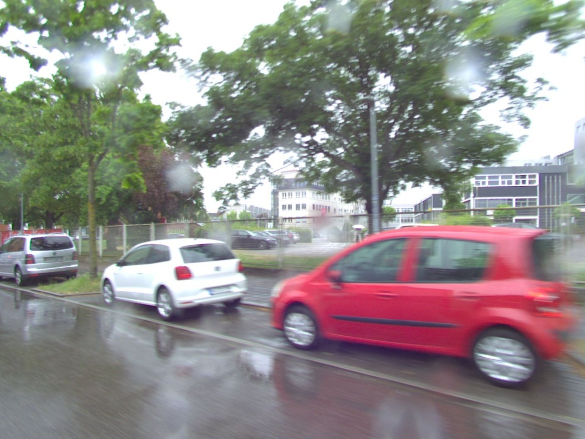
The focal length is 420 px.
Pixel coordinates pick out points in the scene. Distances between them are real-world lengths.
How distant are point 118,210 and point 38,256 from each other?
341 inches

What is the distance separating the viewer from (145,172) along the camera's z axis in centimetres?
1241

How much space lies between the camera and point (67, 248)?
13.9m

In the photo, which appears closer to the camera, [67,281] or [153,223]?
[67,281]

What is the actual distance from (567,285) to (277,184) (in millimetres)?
12444

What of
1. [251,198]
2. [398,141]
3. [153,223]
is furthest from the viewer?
[153,223]

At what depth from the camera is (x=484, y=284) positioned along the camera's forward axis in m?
4.16

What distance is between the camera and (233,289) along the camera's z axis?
7.80 meters

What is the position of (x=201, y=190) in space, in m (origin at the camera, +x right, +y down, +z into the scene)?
(-5.24, -1.60, 24.05)

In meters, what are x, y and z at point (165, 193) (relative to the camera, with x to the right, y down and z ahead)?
(-6.58, -1.29, 21.65)

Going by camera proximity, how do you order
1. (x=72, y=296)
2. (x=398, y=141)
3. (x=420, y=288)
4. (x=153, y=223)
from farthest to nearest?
(x=153, y=223) > (x=398, y=141) > (x=72, y=296) > (x=420, y=288)

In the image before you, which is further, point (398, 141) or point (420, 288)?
point (398, 141)

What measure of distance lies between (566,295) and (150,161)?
2070 cm

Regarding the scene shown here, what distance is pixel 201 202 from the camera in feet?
79.0

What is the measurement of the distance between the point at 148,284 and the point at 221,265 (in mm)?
1431

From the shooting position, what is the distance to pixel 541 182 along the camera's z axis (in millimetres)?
68806

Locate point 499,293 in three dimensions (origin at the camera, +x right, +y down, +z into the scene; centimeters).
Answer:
(203, 70, 405)

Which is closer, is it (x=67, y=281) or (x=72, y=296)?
(x=72, y=296)

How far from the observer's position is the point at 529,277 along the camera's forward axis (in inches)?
158

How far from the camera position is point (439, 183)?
15919mm

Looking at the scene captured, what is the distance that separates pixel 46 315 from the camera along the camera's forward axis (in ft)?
43.7

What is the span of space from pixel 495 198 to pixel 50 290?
71235mm

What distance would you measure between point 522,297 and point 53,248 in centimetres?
1384
